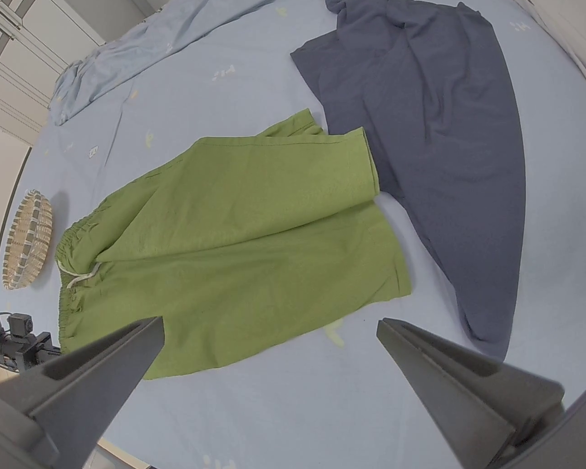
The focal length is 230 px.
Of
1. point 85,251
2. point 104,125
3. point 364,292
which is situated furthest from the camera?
point 104,125

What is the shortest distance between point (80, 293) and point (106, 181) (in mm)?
238

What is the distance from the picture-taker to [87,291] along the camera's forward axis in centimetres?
28.9

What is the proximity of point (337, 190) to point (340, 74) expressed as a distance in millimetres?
202

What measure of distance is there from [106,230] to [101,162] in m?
0.262

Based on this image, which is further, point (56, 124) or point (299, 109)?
point (56, 124)

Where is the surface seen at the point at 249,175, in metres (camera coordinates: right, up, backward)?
(-0.051, 0.070, -0.270)

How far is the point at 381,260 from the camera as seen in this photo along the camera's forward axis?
0.217m

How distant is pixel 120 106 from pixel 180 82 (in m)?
0.226

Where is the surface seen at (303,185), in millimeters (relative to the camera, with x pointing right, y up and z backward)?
(11, 50, -242)

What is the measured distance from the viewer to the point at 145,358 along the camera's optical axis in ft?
0.239

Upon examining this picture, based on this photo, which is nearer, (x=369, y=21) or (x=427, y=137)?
(x=427, y=137)

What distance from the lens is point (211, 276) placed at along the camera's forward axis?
265 mm

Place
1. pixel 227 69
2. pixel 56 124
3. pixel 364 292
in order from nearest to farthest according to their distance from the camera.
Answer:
pixel 364 292
pixel 227 69
pixel 56 124

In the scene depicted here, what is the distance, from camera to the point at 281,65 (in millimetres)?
343

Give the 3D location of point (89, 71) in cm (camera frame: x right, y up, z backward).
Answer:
(-79.9, 63.4, -58.5)

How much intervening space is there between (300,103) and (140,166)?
1.013 ft

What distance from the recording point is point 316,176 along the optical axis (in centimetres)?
24.2

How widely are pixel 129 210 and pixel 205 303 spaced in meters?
0.181

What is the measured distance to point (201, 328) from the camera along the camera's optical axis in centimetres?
25.1

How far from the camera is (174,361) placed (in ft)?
0.801

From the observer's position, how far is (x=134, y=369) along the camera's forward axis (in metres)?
0.066

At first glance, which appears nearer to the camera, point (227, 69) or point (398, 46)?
point (398, 46)
